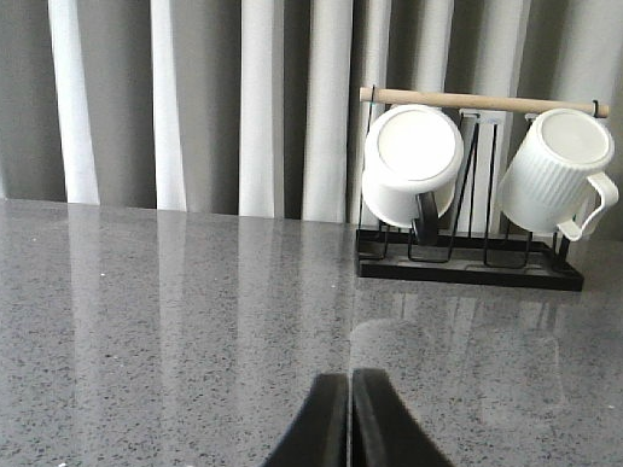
Query: Is the width of the cup under 0.04 meters? Answer in JSON.
Result: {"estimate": false}
Query: With the cup as the fixed target, is the mug rack near <484, 258> moved down or up in the image? Answer in JSON.
Result: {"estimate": "up"}
Query: To sit in the horizontal centre of the image, should the cup move right or left? Answer in JSON.
Result: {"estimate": "left"}
Query: Would moving the mug rack near <484, 258> left or right bring it to the horizontal centre of the image? Answer in JSON.
Result: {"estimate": "left"}
